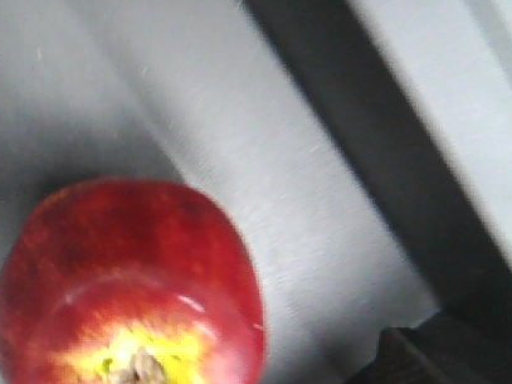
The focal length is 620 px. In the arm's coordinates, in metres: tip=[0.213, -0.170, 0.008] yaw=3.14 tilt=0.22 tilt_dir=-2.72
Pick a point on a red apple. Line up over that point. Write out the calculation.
Red apple: pixel (125, 331)
Spot straight below the gripper: (167, 324)
Error right in the picture: about -0.009 m
Error up in the picture: about -0.002 m
Picture right, in the arm's axes = (cos(yaw), sin(yaw)) = (cos(3.14), sin(3.14)) = (-1.000, 0.002)
Picture up, in the arm's axes = (-sin(yaw), cos(yaw)) = (-0.002, -1.000)
Move = error right * picture right + error up * picture up = -0.009 * (-1.000, 0.002) + (-0.002) * (-0.002, -1.000) = (0.009, 0.002) m
Target = tip + move = (0.213, -0.170) + (0.009, 0.002) = (0.222, -0.168) m
Distance to move = sqrt(0.009^2 + 0.002^2) = 0.009 m
Lined up before the move (within 0.02 m)? 0.009 < 0.02, so yes
